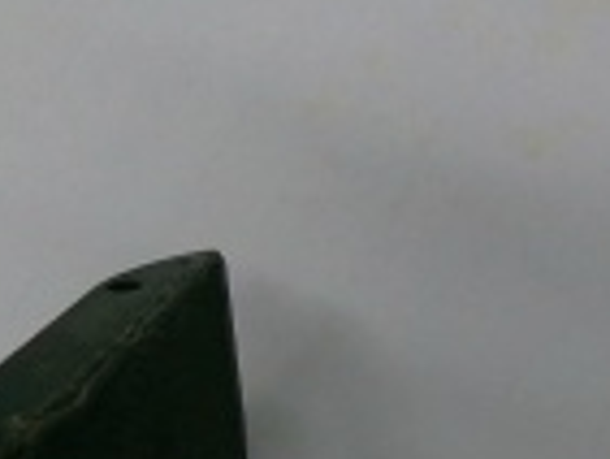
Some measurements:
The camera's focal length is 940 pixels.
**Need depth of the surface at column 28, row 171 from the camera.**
5.3 inches

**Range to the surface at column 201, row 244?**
4.9 inches

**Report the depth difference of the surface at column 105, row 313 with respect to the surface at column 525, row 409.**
-0.8 inches

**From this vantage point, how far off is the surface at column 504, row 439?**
4.0 inches

